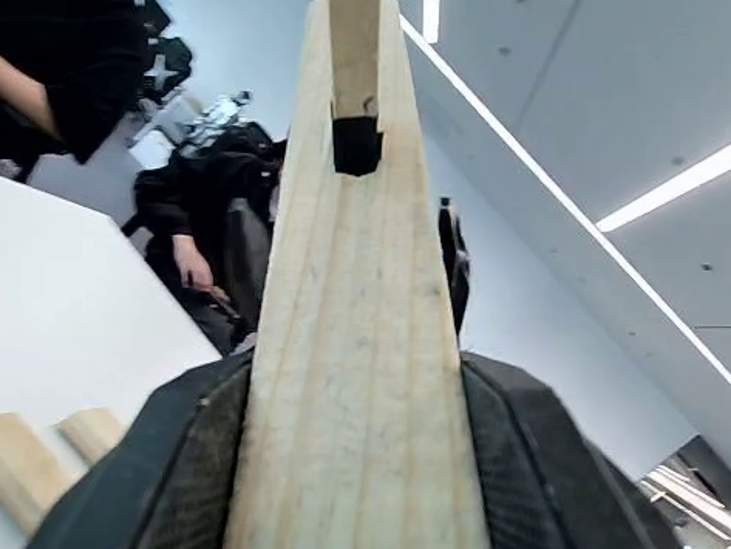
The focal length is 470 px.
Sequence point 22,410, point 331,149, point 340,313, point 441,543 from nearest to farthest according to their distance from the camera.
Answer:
point 441,543, point 340,313, point 331,149, point 22,410

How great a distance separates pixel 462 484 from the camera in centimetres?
7.1

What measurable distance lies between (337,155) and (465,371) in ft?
0.217

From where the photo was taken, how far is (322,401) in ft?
0.266

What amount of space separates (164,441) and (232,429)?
0.017 m

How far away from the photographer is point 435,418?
0.258 feet

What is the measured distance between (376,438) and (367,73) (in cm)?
8.0

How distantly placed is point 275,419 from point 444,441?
0.029 metres

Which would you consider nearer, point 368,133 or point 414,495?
point 414,495

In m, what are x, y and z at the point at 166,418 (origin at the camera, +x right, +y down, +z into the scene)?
(-0.028, 0.020, 0.064)

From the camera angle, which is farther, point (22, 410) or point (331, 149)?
point (22, 410)

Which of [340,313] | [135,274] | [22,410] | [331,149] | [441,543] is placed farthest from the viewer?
[135,274]

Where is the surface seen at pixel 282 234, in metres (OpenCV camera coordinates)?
(-0.020, -0.009, 0.111)

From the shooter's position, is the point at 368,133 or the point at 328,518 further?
the point at 368,133

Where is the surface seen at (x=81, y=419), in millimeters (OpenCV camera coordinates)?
(-218, 111, 341)

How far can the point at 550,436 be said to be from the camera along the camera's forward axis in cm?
6.0

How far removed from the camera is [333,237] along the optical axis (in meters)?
0.110

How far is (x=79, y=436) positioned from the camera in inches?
13.29

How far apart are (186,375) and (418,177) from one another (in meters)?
0.073

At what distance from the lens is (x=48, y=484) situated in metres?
0.274

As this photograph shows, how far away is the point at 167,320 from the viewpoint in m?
0.645

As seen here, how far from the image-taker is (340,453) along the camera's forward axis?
0.074m

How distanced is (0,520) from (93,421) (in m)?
0.097
